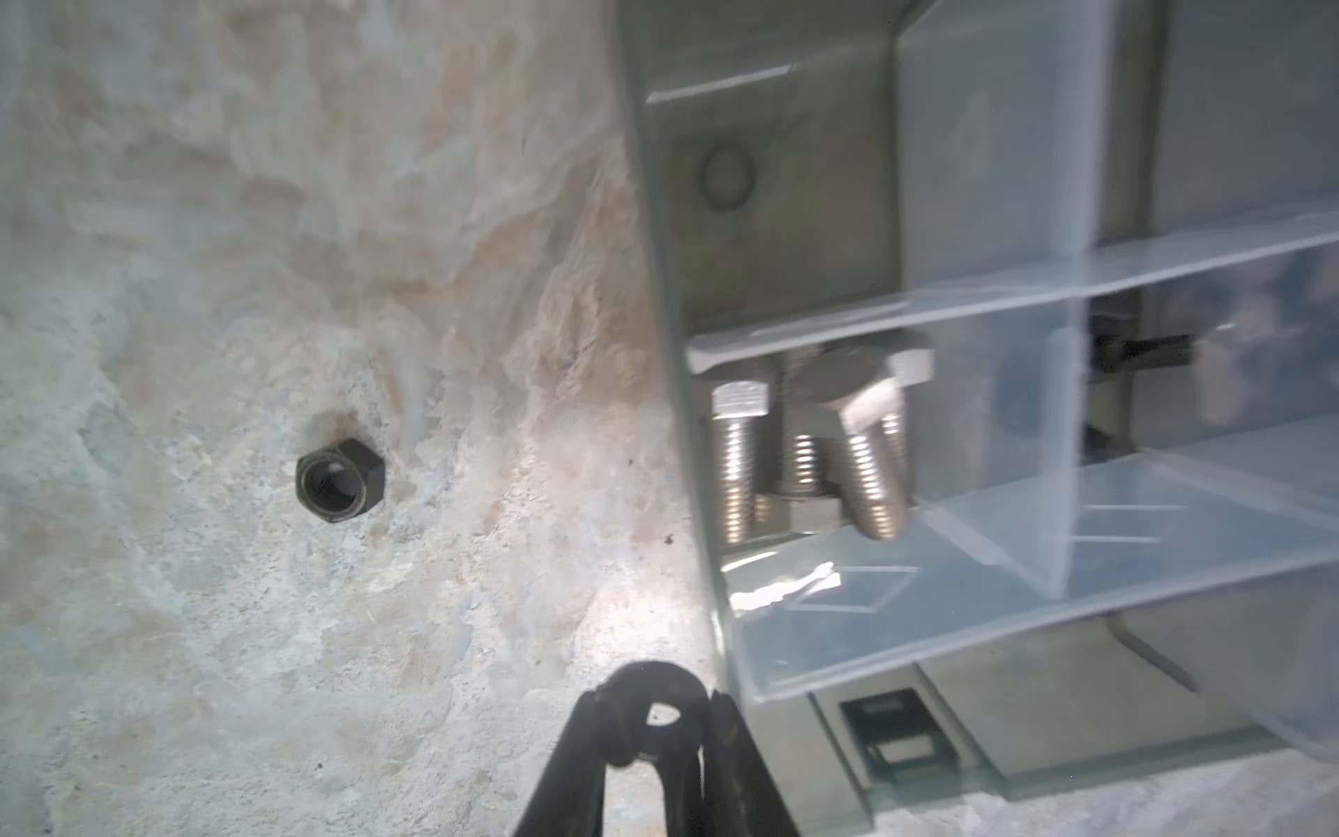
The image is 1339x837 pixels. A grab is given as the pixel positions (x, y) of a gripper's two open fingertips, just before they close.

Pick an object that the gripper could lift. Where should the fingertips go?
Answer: [[303, 411], [393, 536]]

